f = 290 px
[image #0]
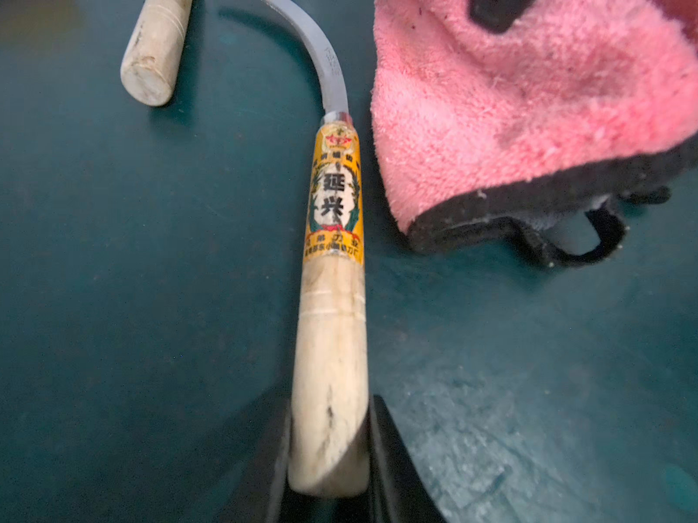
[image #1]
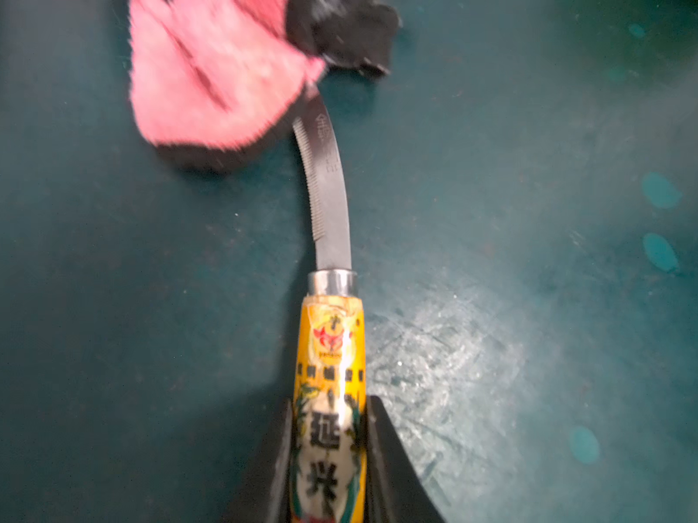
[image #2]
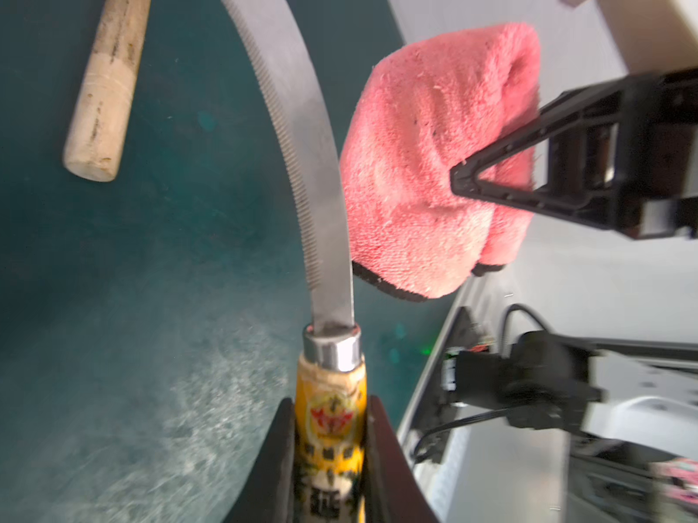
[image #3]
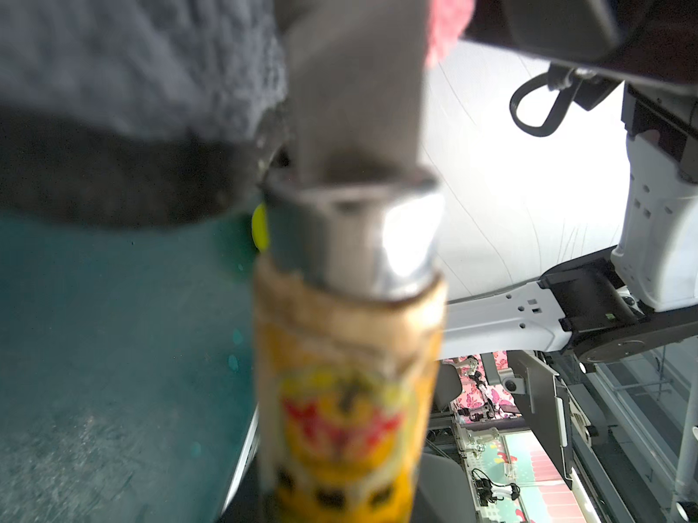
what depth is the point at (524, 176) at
Maybe 56.0 cm.
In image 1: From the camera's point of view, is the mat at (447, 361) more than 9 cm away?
Yes
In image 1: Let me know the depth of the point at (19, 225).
That's 9.0 cm.
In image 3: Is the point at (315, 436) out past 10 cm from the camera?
No
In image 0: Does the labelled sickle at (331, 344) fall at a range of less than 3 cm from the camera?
No
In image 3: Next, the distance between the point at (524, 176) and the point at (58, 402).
It comes to 67.2 cm.
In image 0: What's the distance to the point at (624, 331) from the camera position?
12.2 cm from the camera.
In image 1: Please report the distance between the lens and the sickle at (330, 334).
I'd estimate 7.6 cm.
